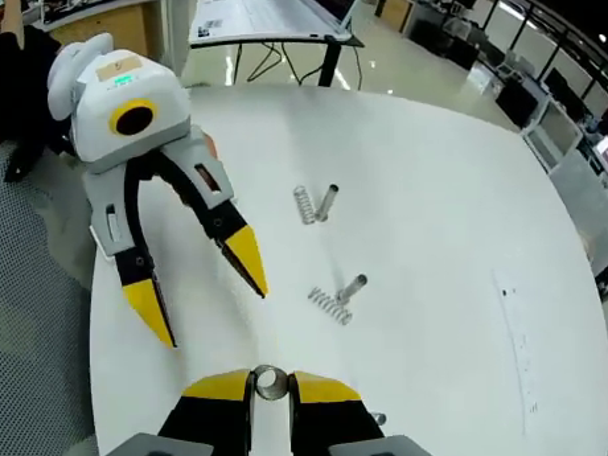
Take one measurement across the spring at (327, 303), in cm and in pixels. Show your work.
Physical size ~ 5.5 cm
Endpoints: (311, 290), (349, 321)
Apparent size = sqrt((349 - 311)**2 + (321 - 290)**2) = 49 px
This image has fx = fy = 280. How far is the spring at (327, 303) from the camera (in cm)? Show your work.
Distance from the camera = focal length * physical size / apparent size = 280 * 5.5 / 49 = 31.4 cm
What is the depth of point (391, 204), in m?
0.38
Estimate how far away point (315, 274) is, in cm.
31.4
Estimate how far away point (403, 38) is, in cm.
326.2
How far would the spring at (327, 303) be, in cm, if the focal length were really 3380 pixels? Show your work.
Distance from the camera = focal length * physical size / apparent size = 3380 * 5.5 / 49 = 379.4 cm
